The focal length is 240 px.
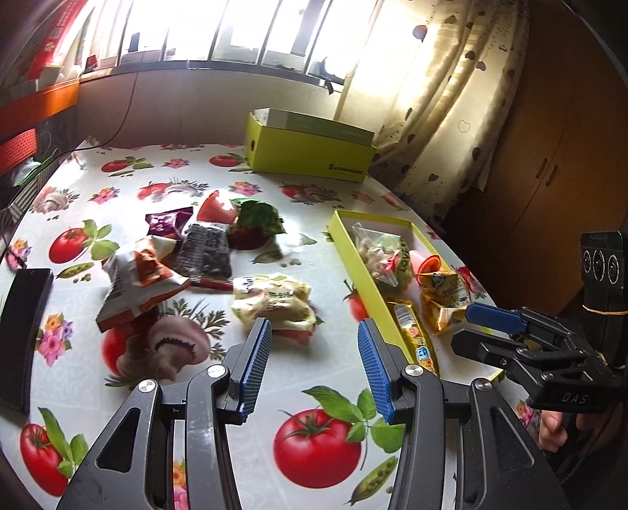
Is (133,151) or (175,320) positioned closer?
(175,320)

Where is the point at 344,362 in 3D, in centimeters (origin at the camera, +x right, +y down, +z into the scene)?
(2.9, 8.9, 20.5)

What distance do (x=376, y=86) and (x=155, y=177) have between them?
59.3cm

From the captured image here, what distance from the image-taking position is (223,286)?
0.732 ft

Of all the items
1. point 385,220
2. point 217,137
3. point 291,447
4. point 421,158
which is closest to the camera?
point 291,447

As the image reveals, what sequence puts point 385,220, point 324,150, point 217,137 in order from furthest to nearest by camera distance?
point 217,137
point 324,150
point 385,220

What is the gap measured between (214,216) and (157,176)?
20.3 cm

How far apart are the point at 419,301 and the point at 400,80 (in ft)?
2.022

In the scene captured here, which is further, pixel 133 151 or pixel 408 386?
pixel 133 151

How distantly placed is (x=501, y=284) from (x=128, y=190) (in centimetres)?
122.0

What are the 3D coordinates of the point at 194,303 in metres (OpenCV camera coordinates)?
(-0.109, 0.037, 0.203)

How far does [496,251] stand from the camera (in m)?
0.809

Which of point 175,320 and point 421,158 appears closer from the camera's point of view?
point 175,320

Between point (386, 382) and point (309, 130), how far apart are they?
1.497 feet

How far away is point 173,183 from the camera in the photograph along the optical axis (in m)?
0.339

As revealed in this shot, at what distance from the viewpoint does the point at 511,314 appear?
0.492ft

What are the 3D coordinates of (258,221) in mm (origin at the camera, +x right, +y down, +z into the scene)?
(-66, -52, 285)

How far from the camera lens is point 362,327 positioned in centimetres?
11.2

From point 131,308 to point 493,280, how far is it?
1138mm

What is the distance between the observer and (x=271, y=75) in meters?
0.518

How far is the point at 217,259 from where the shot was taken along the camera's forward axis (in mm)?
232

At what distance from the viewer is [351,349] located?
217 millimetres

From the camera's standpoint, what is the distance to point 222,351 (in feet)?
0.589
